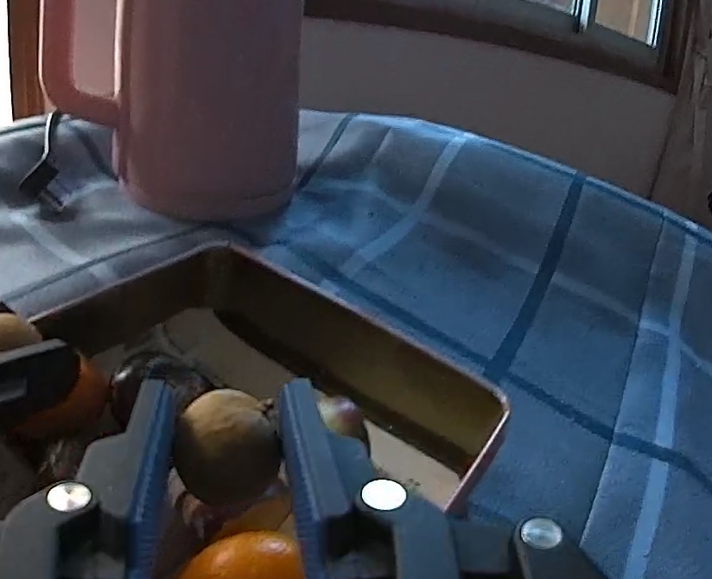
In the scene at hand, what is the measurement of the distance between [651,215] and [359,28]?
0.937 meters

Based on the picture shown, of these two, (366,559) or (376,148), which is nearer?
(366,559)

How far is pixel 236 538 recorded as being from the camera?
0.128 meters

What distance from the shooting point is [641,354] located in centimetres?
29.0

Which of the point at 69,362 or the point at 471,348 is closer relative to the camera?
the point at 69,362

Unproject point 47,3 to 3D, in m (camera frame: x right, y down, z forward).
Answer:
(-0.188, -0.185, 0.259)

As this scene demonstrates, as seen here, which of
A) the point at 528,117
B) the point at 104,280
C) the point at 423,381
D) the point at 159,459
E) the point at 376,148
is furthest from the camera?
the point at 528,117

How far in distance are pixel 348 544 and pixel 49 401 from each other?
0.287 feet

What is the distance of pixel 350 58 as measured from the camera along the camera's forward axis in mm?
1132

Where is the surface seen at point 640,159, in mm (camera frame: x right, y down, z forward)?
(1259, -515, 1994)

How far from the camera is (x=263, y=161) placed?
348mm

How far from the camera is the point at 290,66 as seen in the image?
33.6 cm

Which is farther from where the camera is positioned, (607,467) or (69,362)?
(607,467)

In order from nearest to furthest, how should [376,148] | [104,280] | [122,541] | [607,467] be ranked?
[122,541] → [607,467] → [104,280] → [376,148]

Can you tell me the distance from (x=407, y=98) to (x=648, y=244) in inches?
40.46

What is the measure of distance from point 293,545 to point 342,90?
3.817ft

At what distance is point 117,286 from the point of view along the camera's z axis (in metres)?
0.188

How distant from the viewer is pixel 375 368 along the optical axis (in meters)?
0.210

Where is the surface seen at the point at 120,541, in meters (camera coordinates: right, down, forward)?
(-0.033, 0.039, 0.067)

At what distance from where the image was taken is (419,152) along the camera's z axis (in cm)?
40.6

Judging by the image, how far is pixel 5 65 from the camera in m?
0.813

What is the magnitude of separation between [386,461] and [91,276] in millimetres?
174

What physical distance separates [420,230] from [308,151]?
0.449ft
